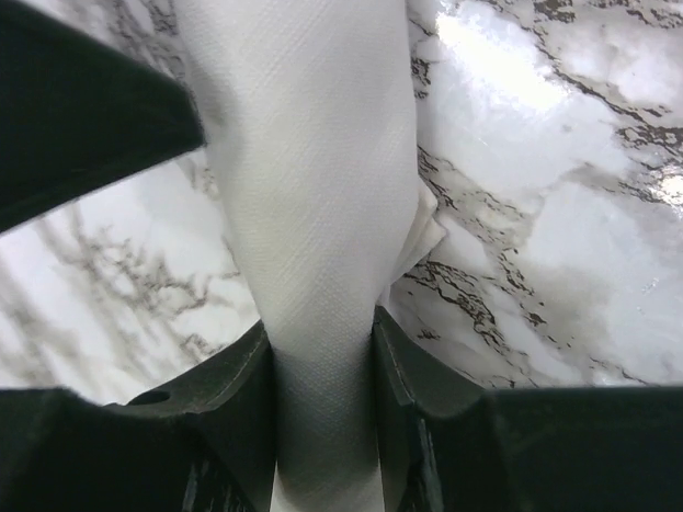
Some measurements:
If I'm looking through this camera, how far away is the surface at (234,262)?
about 18 cm

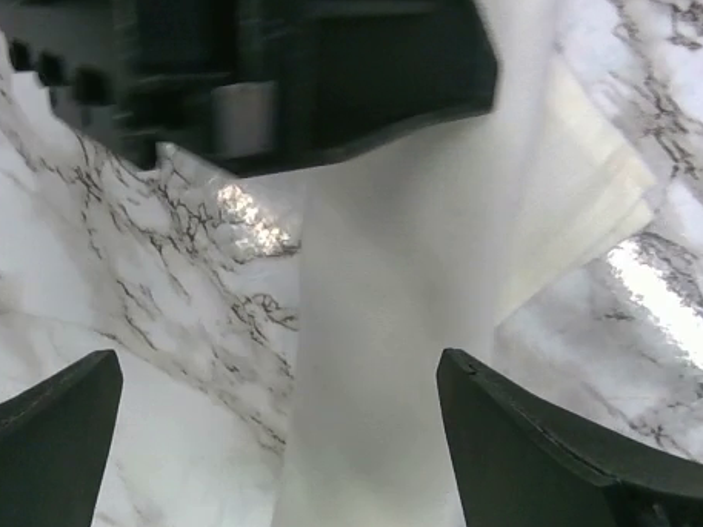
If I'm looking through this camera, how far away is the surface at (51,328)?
about 23 cm

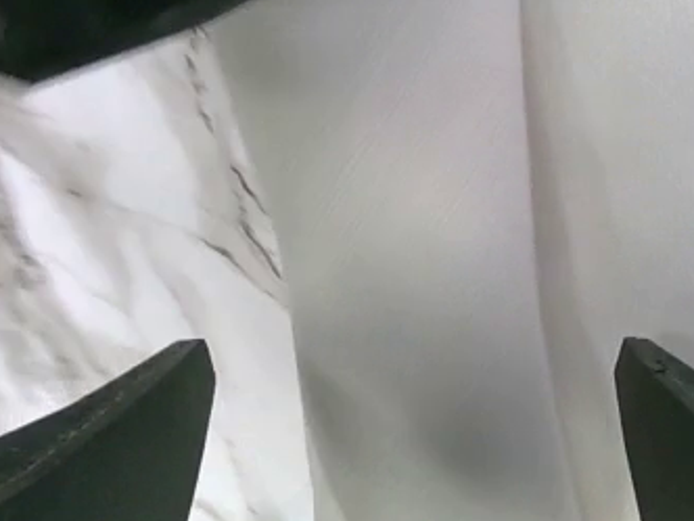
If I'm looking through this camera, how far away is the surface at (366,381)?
about 19 cm

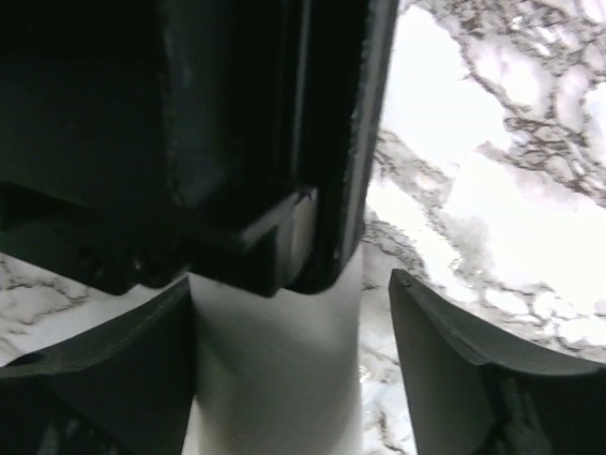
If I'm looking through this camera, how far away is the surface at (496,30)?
about 15 cm

